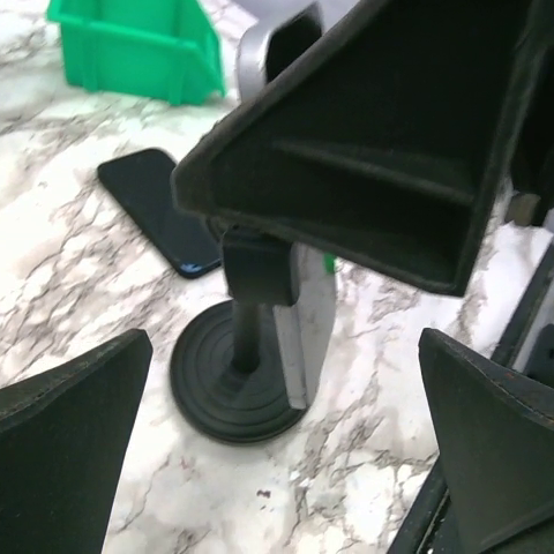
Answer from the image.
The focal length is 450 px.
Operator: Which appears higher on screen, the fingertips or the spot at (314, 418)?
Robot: the fingertips
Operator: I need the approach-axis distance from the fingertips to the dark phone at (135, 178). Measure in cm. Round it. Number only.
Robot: 27
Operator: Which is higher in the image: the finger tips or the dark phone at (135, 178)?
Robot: the dark phone at (135, 178)
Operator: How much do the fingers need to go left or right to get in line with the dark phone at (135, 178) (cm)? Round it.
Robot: left by 15
